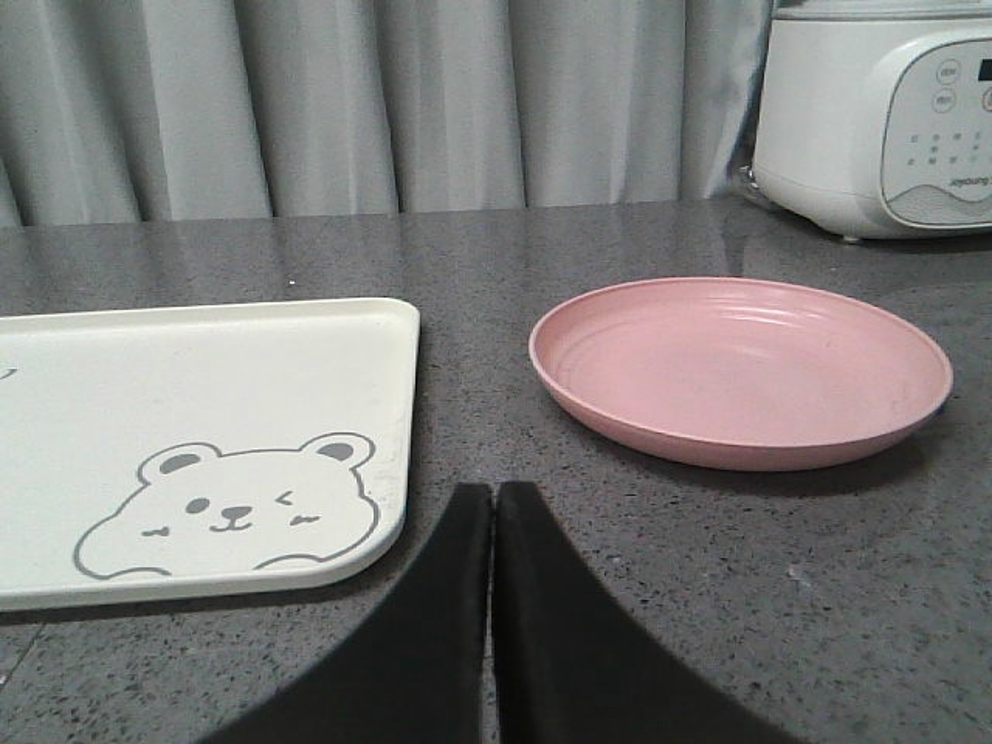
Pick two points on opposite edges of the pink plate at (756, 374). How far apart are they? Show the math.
True span ≈ 18.6 cm
Endpoints: (534, 362), (950, 386)
Apparent span = √((950 - 534)² + (386 - 362)²) = 417 px
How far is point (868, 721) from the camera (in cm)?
22.0
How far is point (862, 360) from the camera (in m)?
0.401
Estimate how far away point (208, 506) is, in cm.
31.9
